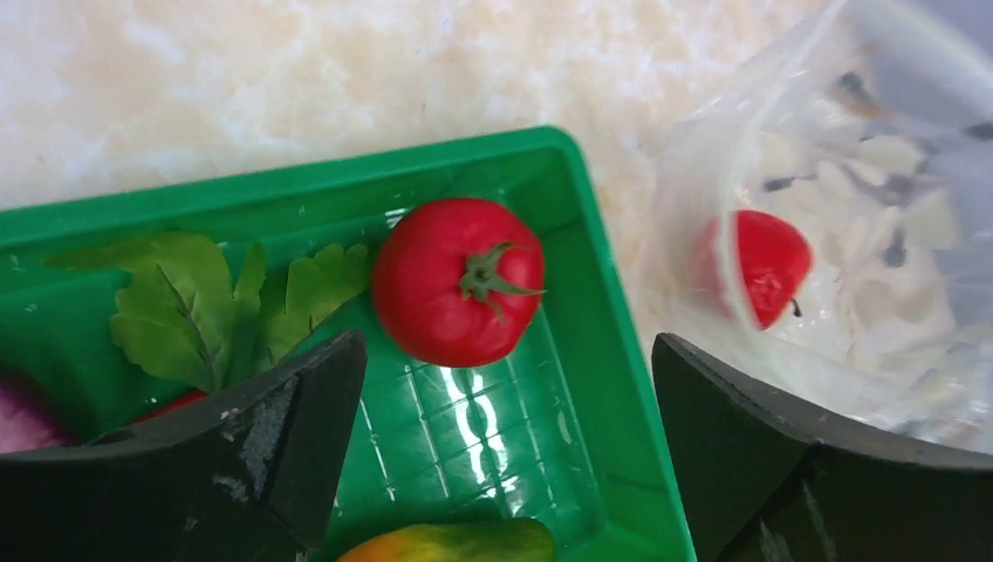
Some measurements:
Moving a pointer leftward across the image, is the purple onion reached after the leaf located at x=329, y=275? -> yes
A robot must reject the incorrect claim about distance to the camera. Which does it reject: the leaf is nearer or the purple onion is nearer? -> the leaf is nearer
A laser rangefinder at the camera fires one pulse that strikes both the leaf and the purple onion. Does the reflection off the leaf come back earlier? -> no
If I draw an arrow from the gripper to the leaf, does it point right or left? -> left
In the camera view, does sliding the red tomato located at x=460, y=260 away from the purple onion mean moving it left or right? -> right
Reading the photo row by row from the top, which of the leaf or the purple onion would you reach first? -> the leaf
